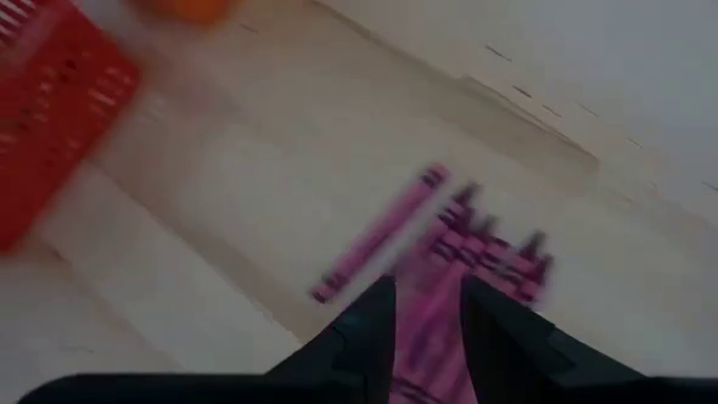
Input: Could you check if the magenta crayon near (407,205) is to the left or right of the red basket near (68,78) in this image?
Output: right
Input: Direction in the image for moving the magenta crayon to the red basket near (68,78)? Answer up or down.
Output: up
